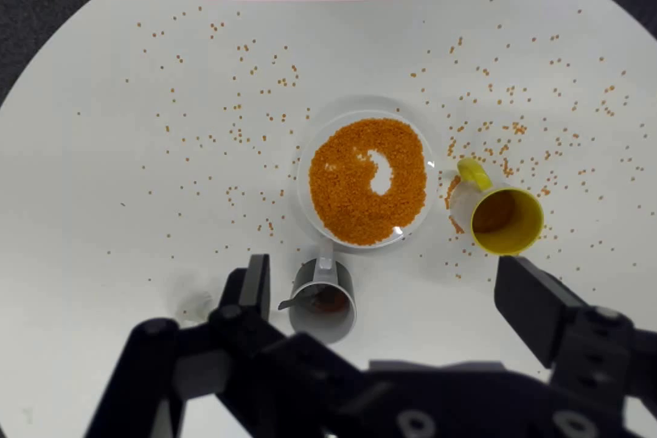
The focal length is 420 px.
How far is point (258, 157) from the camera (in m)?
0.579
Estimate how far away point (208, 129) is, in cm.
57.6
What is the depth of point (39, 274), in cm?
64.6
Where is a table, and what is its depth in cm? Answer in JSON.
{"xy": [50, 244], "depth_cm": 63.3}
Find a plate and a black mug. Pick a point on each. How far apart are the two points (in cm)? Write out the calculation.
Plate: pixel (382, 176), depth ≈ 56.5 cm
Black mug: pixel (330, 328), depth ≈ 54.9 cm
Offset in the image plane ≈ 21.5 cm
Depth offset = 56.5 − 54.9 = 1.6 cm
Straight-line distance = √(offset in the image plane² + depth offset²) = √(21.5² + 1.6²) = 21.6 cm
